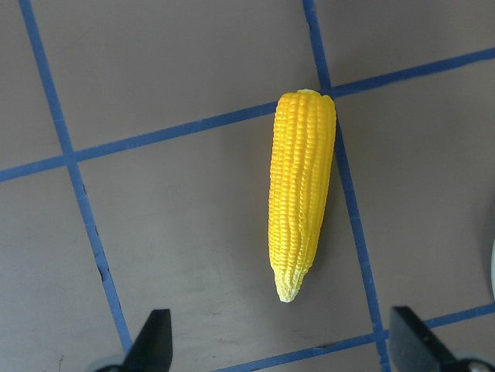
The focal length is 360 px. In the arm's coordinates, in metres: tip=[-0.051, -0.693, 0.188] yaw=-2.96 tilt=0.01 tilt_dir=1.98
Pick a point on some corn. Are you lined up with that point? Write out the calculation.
Corn: pixel (305, 124)
Where the gripper would land: (262, 227)
Offset right in the picture ≈ 0.032 m
Offset up in the picture ≈ 0.092 m
Picture right, in the arm's axes = (cos(yaw), sin(yaw)) = (cos(-2.96), sin(-2.96)) = (-0.984, -0.181)
Picture up, in the arm's axes = (-sin(yaw), cos(yaw)) = (0.181, -0.984)
Move = offset right * picture right + offset up * picture up = 0.032 * (-0.984, -0.181) + 0.092 * (0.181, -0.984) = (-0.015, -0.096) m
Target = tip + move = (-0.051, -0.693) + (-0.015, -0.096) = (-0.066, -0.789) m
Distance to move = sqrt((-0.015)^2 + (-0.096)^2) = 0.097 m
Lined up (within 0.02 m)? 0.097 >= 0.02, so no
